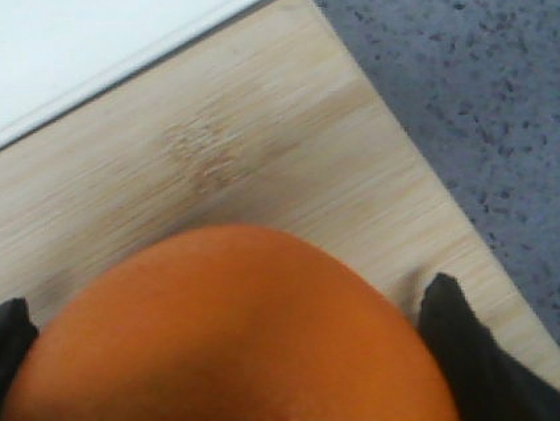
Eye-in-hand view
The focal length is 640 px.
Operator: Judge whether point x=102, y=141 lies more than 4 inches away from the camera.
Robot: Yes.
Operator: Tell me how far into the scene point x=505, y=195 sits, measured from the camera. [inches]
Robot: 6.6 inches.
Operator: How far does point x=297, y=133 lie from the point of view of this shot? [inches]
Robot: 6.0 inches.
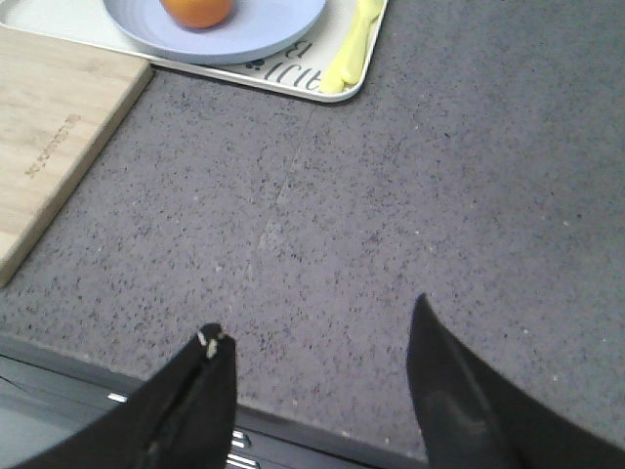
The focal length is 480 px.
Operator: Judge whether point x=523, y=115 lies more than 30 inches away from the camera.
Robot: No.
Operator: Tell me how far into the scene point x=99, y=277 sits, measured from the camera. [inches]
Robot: 13.6 inches.
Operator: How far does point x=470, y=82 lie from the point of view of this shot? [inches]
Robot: 18.6 inches.
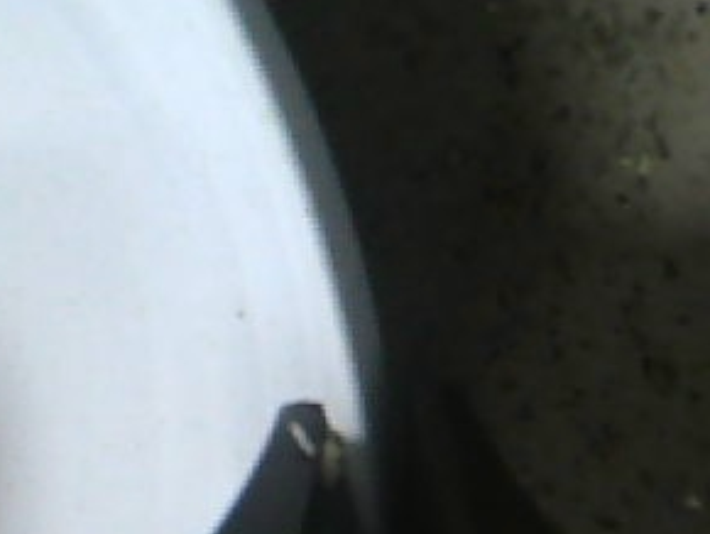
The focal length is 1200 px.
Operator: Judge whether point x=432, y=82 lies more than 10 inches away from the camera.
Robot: No.
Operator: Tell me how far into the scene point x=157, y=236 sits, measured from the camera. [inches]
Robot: 5.8 inches.
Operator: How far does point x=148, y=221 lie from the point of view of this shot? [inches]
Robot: 5.8 inches.
